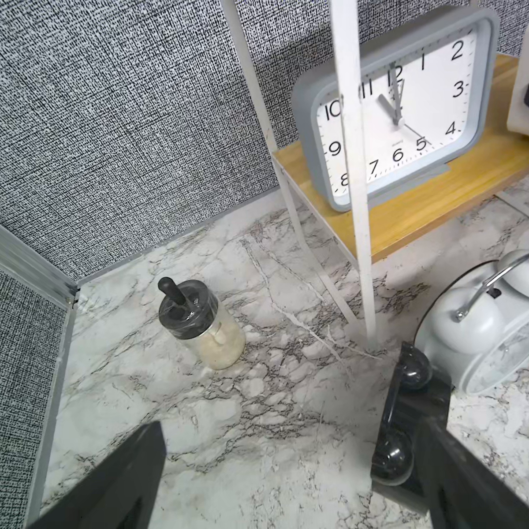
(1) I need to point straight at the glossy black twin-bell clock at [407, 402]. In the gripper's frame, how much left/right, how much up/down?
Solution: Right: 0.089 meters and down: 0.089 meters.
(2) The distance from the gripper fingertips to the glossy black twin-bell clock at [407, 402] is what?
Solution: 0.154 meters.
